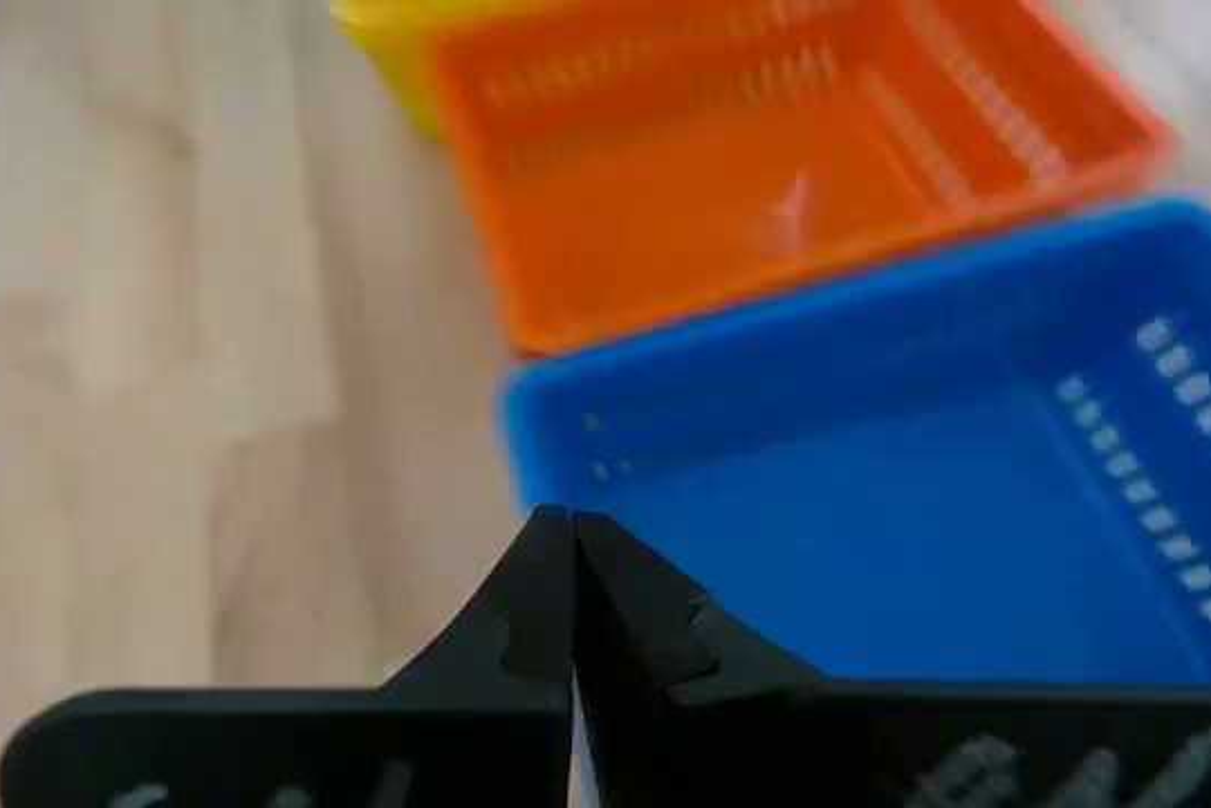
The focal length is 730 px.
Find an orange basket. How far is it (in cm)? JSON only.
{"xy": [720, 149], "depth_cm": 25.9}
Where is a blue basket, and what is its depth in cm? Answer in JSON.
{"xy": [909, 450], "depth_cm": 20.2}
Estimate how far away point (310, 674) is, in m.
0.200
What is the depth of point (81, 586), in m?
0.221
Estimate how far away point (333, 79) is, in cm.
31.1
